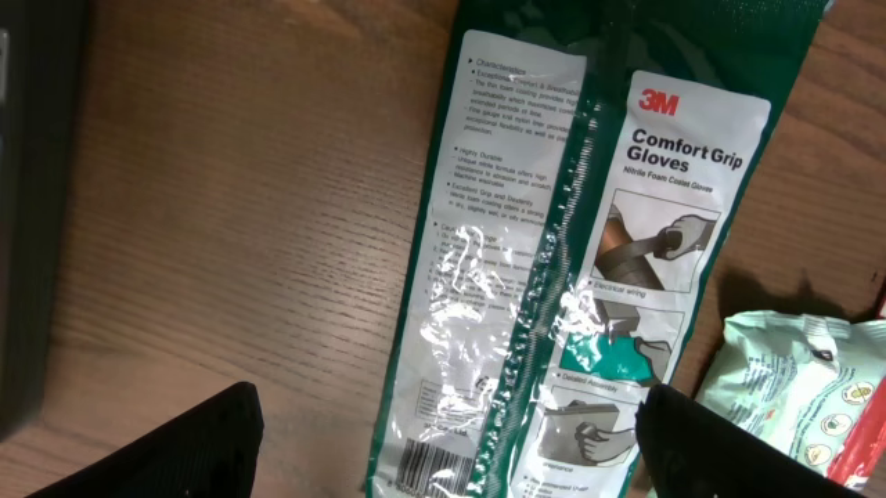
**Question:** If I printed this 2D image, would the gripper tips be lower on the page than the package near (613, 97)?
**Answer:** Yes.

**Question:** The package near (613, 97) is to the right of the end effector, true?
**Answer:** Yes.

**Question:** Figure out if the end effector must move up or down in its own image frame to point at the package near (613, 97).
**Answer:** Up.

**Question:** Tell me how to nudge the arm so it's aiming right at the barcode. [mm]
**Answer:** 6 mm left / 130 mm down.

